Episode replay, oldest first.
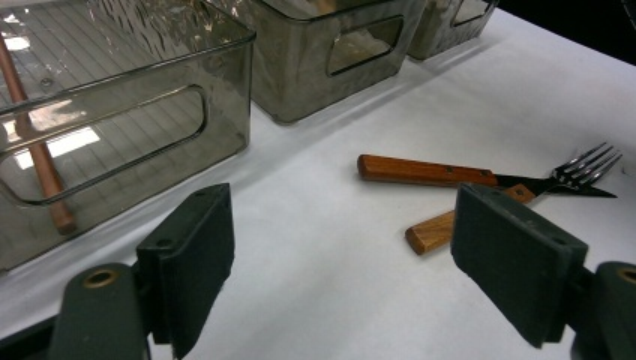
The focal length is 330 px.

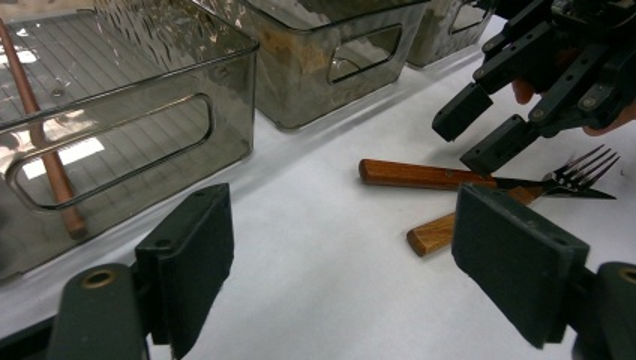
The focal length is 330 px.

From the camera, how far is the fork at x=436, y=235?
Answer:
~18.7 cm
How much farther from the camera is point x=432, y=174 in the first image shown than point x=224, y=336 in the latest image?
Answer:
6.9 cm
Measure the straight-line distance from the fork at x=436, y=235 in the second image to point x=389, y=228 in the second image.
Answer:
~2.7 cm
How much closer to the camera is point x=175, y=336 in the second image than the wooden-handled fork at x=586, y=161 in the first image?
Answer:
19.6 cm
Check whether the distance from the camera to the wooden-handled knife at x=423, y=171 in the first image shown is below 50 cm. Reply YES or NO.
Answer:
YES
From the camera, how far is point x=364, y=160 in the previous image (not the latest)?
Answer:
~20.6 cm
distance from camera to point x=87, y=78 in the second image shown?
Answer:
~24.7 cm
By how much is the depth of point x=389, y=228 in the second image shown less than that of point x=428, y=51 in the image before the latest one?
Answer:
13.5 cm
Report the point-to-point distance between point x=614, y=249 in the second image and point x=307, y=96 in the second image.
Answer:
~22.9 cm
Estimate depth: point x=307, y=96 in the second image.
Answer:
~22.7 cm
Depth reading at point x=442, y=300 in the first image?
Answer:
~16.8 cm
